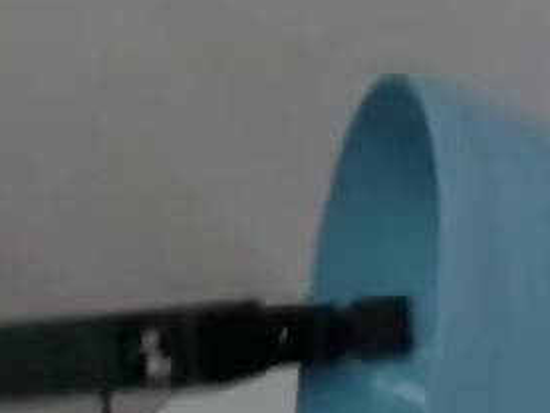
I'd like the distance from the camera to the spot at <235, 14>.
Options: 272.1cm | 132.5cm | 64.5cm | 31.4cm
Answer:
64.5cm
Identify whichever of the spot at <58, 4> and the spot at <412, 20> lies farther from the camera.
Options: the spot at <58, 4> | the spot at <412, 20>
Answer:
the spot at <58, 4>
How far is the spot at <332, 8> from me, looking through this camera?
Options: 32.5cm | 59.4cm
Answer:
59.4cm
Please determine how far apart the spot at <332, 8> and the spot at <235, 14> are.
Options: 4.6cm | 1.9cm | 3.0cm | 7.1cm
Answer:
7.1cm
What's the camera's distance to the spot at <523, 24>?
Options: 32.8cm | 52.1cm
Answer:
52.1cm
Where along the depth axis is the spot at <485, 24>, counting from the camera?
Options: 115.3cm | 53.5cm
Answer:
53.5cm
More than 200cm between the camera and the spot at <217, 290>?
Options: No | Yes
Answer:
No
